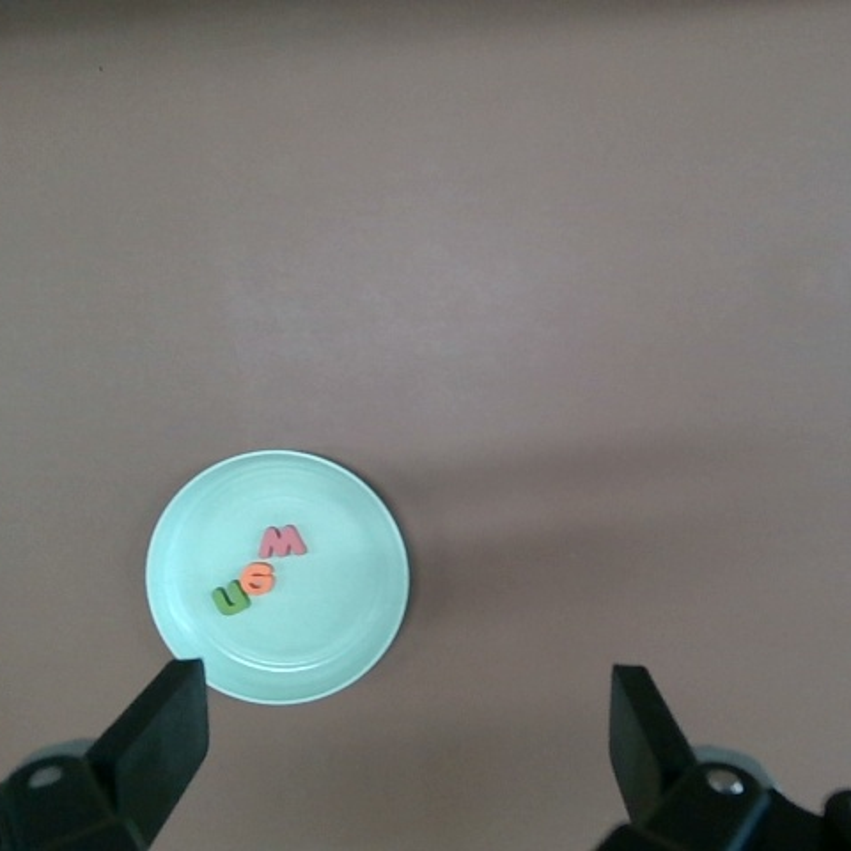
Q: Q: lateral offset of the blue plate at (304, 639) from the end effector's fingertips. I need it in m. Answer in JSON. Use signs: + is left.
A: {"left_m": 0.11}
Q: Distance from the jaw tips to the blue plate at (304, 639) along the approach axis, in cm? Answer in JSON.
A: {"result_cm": 37}
